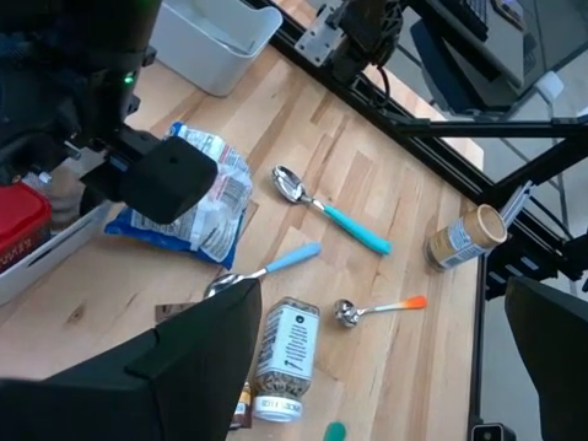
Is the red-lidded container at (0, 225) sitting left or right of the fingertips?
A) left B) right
A
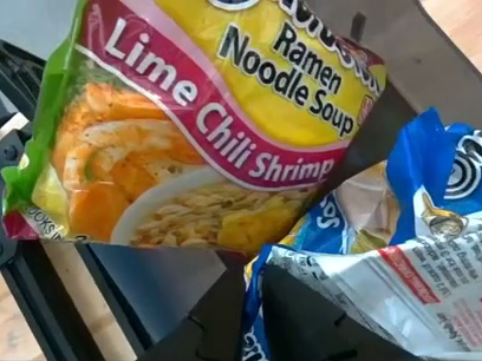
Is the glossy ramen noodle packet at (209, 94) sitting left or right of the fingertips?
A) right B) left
B
